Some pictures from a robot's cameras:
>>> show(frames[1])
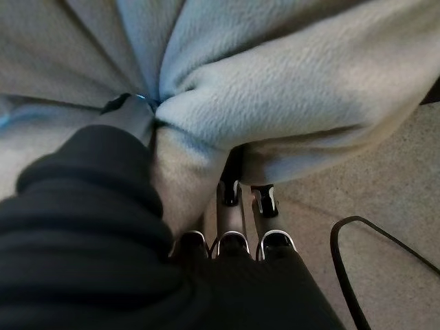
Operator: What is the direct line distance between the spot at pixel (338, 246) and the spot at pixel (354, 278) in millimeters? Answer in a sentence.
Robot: It's about 60 mm.
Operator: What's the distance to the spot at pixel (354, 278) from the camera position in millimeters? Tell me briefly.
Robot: Maybe 361 mm.
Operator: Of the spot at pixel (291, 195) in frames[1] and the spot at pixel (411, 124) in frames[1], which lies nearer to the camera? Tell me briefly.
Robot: the spot at pixel (411, 124) in frames[1]
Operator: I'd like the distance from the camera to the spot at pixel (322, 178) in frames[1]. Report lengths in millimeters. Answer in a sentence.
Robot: I'd estimate 341 mm.
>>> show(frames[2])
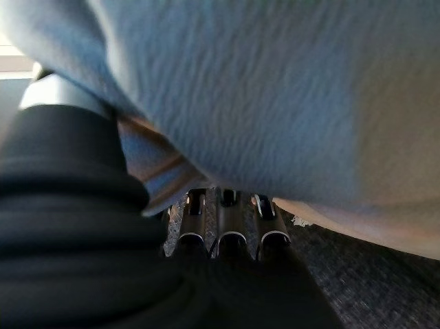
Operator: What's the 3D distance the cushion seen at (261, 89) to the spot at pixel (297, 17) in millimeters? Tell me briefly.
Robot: Looks like 16 mm.
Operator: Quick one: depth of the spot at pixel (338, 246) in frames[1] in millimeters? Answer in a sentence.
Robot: It's 357 mm away.
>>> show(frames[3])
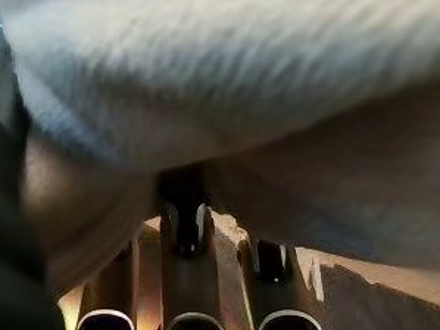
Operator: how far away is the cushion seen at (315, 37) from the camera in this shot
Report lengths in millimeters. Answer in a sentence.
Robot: It's about 56 mm away.
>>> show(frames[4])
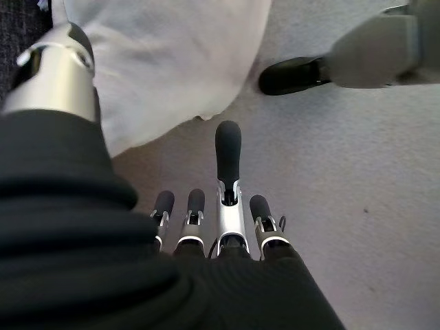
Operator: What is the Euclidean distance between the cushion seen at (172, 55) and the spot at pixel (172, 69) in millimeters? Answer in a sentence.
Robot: They're about 13 mm apart.
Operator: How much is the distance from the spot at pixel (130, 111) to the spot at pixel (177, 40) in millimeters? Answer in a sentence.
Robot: That's roughly 86 mm.
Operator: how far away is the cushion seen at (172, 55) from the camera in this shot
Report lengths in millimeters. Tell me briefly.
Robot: About 219 mm from the camera.
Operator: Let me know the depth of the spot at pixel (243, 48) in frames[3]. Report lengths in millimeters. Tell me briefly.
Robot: Estimated at 57 mm.
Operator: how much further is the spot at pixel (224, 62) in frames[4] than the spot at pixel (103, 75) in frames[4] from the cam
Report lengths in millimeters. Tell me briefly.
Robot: by 93 mm
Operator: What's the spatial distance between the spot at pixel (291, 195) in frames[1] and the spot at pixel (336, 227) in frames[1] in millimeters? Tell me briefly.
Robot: About 81 mm, straight-line.
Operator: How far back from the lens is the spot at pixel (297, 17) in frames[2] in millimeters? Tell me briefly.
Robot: About 47 mm from the camera.
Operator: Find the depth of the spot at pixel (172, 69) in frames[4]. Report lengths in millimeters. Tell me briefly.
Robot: Roughly 229 mm from the viewpoint.
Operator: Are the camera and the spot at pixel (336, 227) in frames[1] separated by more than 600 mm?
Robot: No.
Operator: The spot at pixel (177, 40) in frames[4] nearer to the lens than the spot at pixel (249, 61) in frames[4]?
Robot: Yes.
